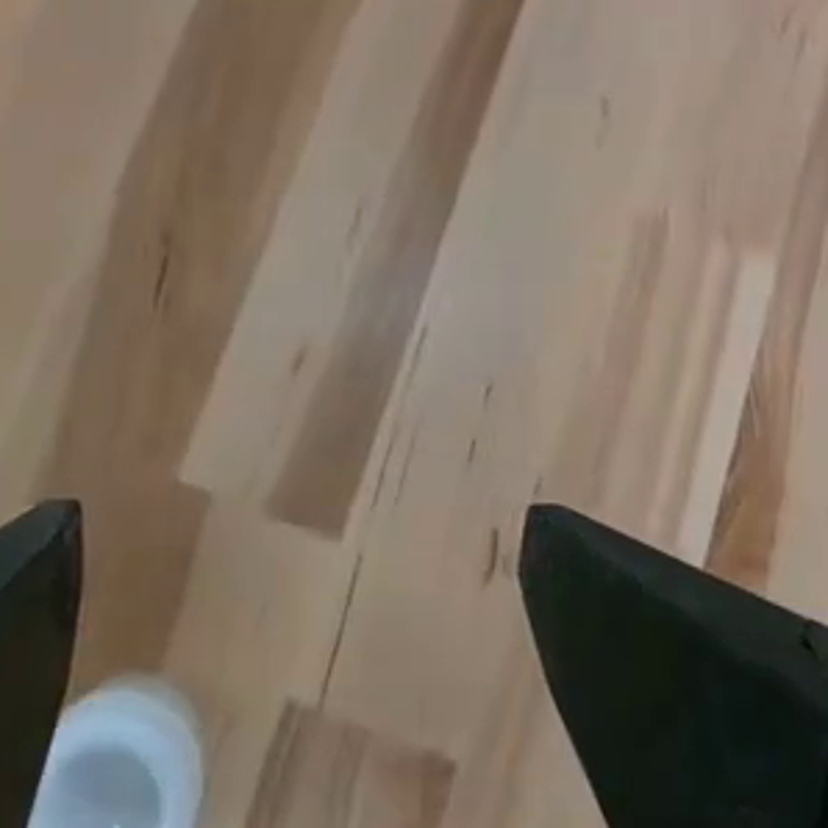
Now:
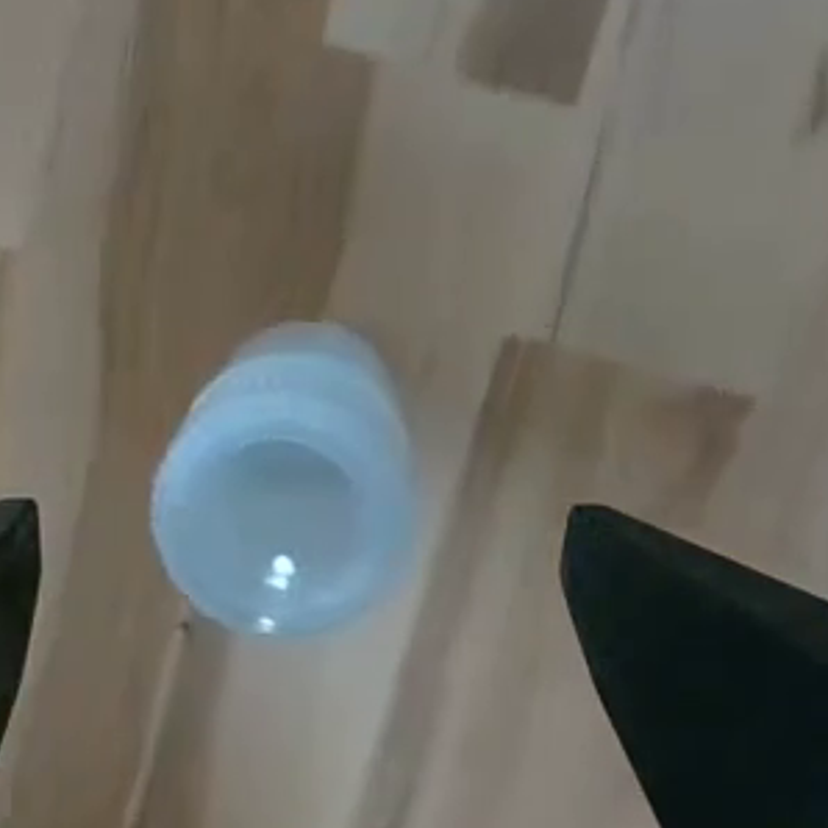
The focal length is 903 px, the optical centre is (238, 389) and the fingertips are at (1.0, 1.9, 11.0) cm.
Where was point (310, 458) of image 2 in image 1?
[140, 773]
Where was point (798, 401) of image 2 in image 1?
[489, 769]
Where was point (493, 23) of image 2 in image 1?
[290, 483]
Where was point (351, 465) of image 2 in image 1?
[166, 782]
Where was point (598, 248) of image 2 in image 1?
[354, 643]
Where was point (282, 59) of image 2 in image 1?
[148, 489]
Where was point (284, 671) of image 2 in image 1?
out of view
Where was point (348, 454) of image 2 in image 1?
[166, 774]
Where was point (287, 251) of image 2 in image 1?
[136, 623]
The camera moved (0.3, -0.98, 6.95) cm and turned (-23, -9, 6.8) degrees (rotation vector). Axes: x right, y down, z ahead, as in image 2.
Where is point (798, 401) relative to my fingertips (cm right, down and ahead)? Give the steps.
Same point in image 1: (489, 769)
Lens distortion: small
Corrected for the turn = (489, 769) rotated by (23, 9, -6.8) degrees = (648, 357)
Disparity in x = 648 - 798 = -150 px
Pixels from centre = 648 - 238 = 410 px
Depth = (focal length * move right - pixels from centre * move ahead) / disparity = (903 * 0.3 - 410 * 6.95) / (-150) = (270.9 - 2849.5) / (-150) = -2578.6 / (-150) = 17.2 cm
Right of the camera = (x - centre x) * depth / focal length = (798 - 238) * 17.2 / 903 = 10.7 cm
Down from the camera = (y - centre y) * depth / focal length = (401 - 389) * 17.2 / 903 = 0.2 cm
Offset = (right, down, depth) - fingertips = (10.7, 0.2, 17.2) - (1.0, 1.9, 11.0) = (9.7, -1.7, 6.2) cm
Between the fingers? no
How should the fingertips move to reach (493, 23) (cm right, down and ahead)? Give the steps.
Same point in image 1: (290, 483)
Lens distortion: small
Corrected for the turn = (290, 483) rotated by (23, 9, -6.8) degrees = (431, 93)
Disparity in y = 93 - 23 = 70 px
Pixels from centre = 93 - 389 = -296 px
Depth = (focal length * move down - pixels from centre * move ahead) / disparity = (903 * (-0.98) - (-296) * 6.95) / 70 = (-884.94 - (-2057.2)) / 70 = 1172.26 / 70 = 16.7 cm
Right of the camera = (x - centre x) * depth / focal length = (493 - 238) * 16.7 / 903 = 4.7 cm
Down from the camera = (y - centre y) * depth / focal length = (23 - 389) * 16.7 / 903 = -6.8 cm
Offset = (right, down, depth) - fingertips = (4.7, -6.8, 16.7) - (1.0, 1.9, 11.0) = (3.7, -8.7, 5.7) cm
Between the fingers? no
